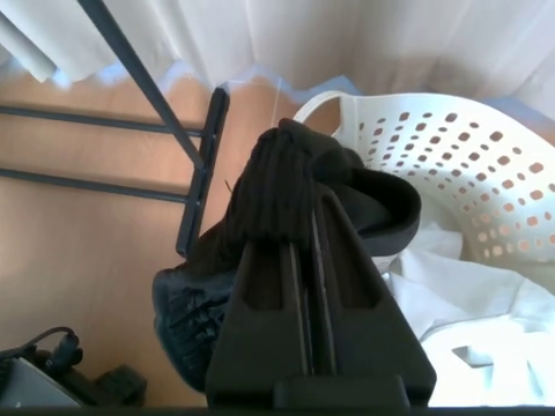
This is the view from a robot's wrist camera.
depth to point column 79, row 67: 894 mm.
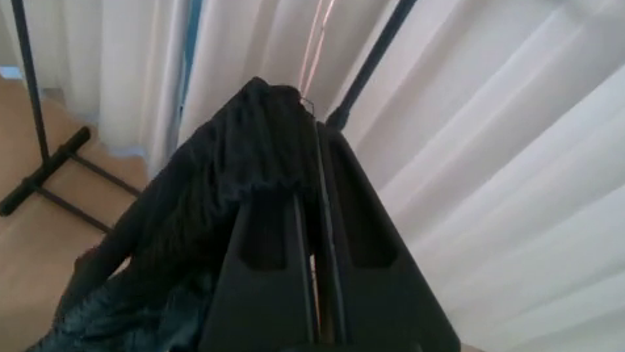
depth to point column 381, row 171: 1114 mm.
